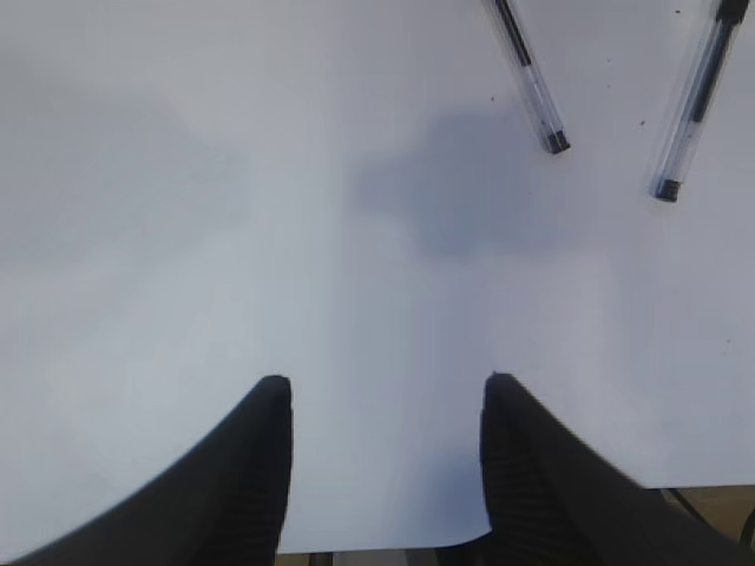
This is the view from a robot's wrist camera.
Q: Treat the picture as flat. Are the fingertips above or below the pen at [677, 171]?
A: below
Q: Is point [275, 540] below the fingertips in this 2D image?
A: yes
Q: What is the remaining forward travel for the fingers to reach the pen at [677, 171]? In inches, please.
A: 6.4
